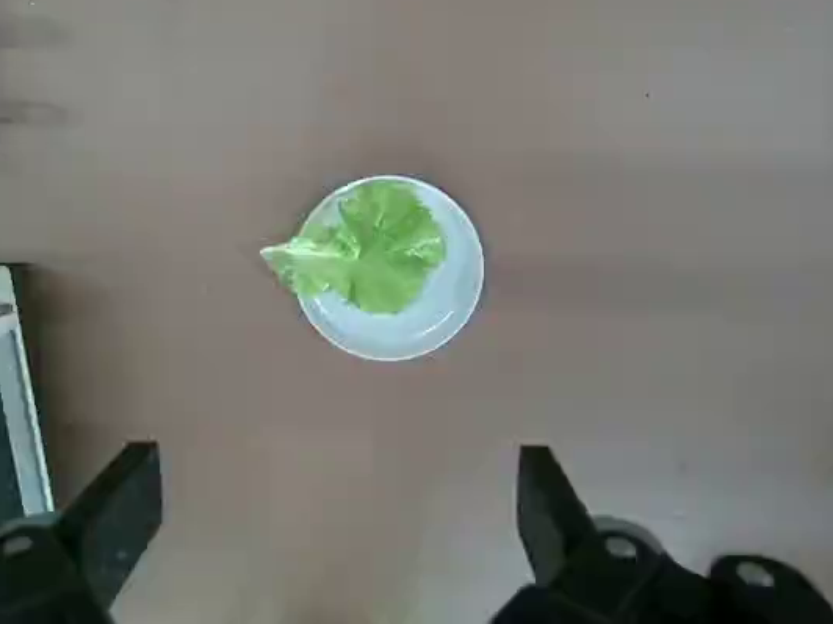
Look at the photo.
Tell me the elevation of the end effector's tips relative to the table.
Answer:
The drop is 45.3 cm.
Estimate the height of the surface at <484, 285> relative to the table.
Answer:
It's 0.0 cm up.
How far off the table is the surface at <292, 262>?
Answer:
Its height is 1.8 cm.
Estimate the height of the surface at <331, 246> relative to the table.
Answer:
Its height is 1.7 cm.
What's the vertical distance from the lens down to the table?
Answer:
The camera is at 59.3 cm.
